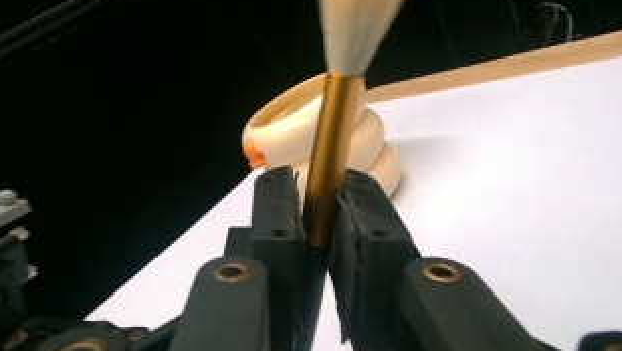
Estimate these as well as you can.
How far is the ferrule @ (x=334, y=142) from me, looking through this camera? Measure in mm. Just the number.
95
the depth at the spot at (x=281, y=277)? Measure in mm. Just the number.
78
In this image, which is closer: the spot at (x=505, y=208) or the spot at (x=273, y=21)?
spot at (x=505, y=208)
Between the spot at (x=570, y=224) and the spot at (x=13, y=291), which is at greater depth?
spot at (x=570, y=224)
From the camera, how far is the spot at (x=71, y=204)? Measure in mm. Just the number.
924
Determine whether the spot at (x=493, y=237) is located at a distance greater than 600 mm from the camera. Reply YES or NO.
NO.
